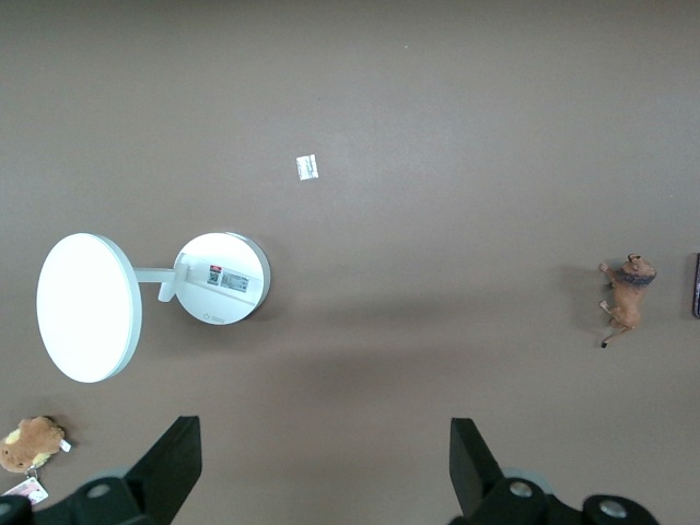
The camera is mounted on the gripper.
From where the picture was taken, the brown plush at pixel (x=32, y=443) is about 56.6 centimeters away.
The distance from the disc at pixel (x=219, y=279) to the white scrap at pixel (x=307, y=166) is 18.3 centimeters.
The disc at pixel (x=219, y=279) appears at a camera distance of 53.7 centimeters.
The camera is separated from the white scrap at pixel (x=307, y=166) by 54.6 centimeters.
